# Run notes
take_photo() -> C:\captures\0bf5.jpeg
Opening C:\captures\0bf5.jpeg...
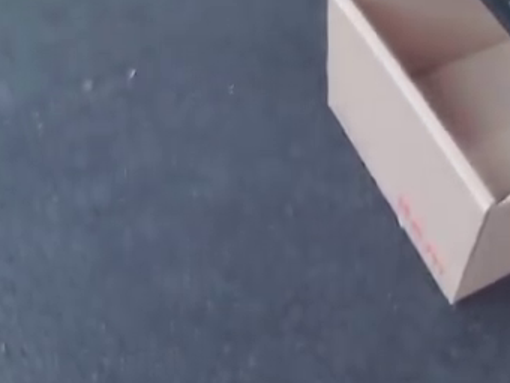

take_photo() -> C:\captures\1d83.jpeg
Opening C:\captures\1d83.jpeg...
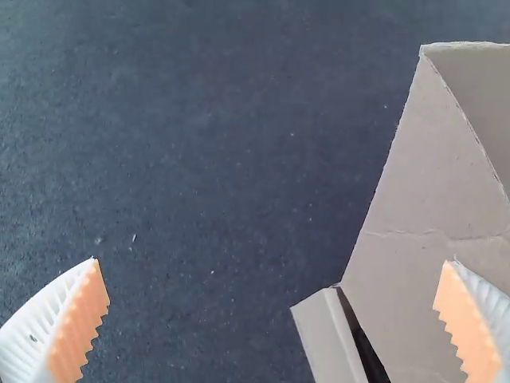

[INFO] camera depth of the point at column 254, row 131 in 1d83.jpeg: 31.9 centimetres
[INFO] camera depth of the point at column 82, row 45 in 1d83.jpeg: 32.6 centimetres
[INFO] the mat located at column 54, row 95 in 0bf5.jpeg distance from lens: 44.5 centimetres
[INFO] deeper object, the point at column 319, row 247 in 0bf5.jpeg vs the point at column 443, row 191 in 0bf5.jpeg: the point at column 319, row 247 in 0bf5.jpeg
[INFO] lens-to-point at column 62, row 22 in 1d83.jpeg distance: 33.3 centimetres
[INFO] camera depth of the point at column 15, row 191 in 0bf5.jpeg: 41.5 centimetres
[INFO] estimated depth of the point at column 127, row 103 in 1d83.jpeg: 31.2 centimetres
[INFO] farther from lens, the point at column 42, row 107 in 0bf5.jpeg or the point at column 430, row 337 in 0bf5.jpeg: the point at column 42, row 107 in 0bf5.jpeg
